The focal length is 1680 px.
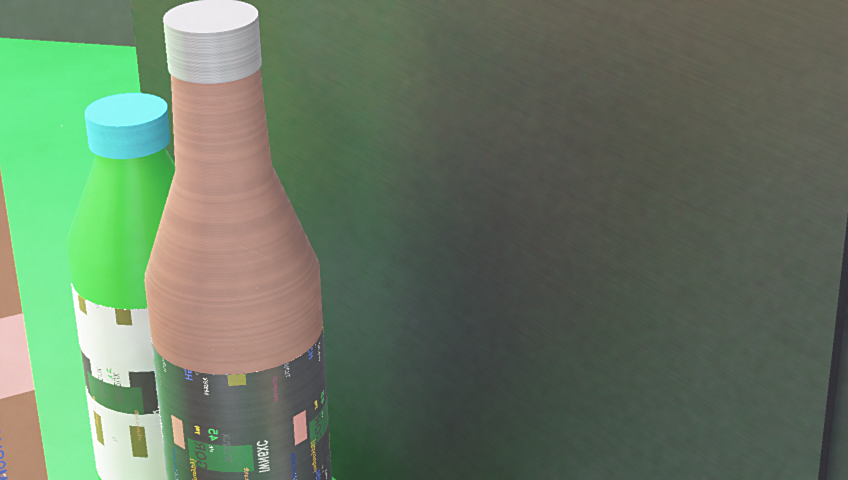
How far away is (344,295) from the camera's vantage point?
0.646m

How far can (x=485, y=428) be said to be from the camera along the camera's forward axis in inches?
23.29

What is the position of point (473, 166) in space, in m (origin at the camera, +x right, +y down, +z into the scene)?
(0.016, -0.024, 0.549)

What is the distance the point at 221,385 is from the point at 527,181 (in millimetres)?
127

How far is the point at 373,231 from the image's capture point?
0.614m

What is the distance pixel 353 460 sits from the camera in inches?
26.86

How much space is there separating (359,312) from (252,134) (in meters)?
0.120

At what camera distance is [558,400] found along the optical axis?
1.802 feet

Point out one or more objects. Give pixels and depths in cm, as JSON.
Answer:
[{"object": "bottle", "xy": [232, 273], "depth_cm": 55.0}]

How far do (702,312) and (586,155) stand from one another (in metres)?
0.059

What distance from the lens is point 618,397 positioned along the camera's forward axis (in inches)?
20.55

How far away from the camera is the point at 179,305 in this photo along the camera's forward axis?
1.821 ft

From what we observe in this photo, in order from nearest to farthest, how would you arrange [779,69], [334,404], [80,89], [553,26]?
[779,69]
[553,26]
[334,404]
[80,89]

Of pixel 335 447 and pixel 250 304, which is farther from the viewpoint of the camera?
pixel 335 447

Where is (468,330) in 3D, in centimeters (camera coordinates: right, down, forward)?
(1.5, 3.1, 58.1)

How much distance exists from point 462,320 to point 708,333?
0.125 metres

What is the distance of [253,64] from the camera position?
0.534 m

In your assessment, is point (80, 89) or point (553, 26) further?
point (80, 89)
